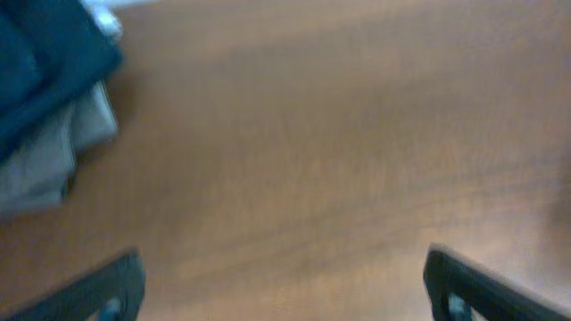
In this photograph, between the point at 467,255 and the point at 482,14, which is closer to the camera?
the point at 467,255

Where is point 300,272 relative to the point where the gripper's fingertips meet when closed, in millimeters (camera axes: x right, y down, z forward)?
(13, 61, 151)

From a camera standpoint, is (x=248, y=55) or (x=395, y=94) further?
(x=248, y=55)

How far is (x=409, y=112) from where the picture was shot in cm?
29.6

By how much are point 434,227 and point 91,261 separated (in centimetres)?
31.2

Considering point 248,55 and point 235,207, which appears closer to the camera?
point 235,207

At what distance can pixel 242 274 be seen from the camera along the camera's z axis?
0.820 feet

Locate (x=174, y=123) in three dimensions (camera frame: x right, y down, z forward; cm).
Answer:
(-12.3, -4.2, 31.8)

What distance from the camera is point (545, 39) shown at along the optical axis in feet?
1.03

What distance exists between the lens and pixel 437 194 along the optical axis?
0.856ft

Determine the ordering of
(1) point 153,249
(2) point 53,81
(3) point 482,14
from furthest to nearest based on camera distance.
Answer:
(3) point 482,14 → (2) point 53,81 → (1) point 153,249

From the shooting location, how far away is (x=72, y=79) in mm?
284

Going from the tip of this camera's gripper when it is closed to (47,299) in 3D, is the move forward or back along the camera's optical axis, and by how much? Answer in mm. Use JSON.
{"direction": "back", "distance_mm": 32}

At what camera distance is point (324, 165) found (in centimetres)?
28.3

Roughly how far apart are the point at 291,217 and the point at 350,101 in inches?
5.44

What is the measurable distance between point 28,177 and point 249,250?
211 millimetres

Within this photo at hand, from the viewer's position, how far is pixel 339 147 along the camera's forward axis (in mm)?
288

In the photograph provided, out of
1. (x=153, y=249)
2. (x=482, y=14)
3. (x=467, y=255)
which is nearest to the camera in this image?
(x=467, y=255)

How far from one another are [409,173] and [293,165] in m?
0.11

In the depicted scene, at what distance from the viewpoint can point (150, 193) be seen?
288 millimetres

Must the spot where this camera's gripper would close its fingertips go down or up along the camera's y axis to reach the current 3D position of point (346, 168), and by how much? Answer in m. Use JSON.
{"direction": "up", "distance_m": 0.026}

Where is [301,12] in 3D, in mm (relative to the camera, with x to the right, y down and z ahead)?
(19, -189, 366)

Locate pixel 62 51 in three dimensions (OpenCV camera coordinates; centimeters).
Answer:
(-23.2, -11.4, 29.6)

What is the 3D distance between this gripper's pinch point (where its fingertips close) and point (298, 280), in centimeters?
16.3

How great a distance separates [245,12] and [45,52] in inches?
8.99

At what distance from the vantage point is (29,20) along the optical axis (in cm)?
32.5

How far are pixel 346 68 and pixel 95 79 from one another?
0.27 metres
